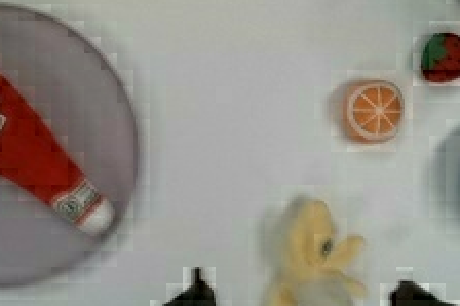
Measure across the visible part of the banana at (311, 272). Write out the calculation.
Actual size ~ 7.7 cm
Opposite edges: (274, 265), (361, 282)
Size in the image = sqrt((361 - 274)**2 + (282 - 265)**2) = 89 px
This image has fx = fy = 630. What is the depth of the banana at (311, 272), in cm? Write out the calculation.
Distance = focal length * actual size / size in the image = 630 * 7.7 / 89 = 54.5 cm
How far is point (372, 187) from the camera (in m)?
0.55
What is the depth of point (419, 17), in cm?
55.5
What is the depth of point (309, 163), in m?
0.55
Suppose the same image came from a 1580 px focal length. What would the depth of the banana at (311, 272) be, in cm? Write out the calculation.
Distance = focal length * actual size / size in the image = 1580 * 7.7 / 89 = 136.7 cm
